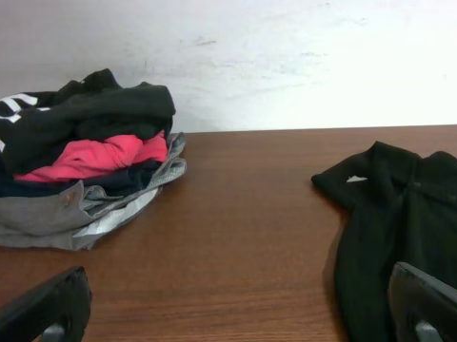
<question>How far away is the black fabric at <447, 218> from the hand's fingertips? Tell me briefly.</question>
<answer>About 36.9 cm from the black fabric at <447, 218>.</answer>
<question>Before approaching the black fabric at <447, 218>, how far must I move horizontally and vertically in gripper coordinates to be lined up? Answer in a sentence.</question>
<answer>It's 24.7 cm right and 14.0 cm down in the gripper's frame.</answer>
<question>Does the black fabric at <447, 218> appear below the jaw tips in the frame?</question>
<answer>No.</answer>
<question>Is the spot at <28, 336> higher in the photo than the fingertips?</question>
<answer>No.</answer>
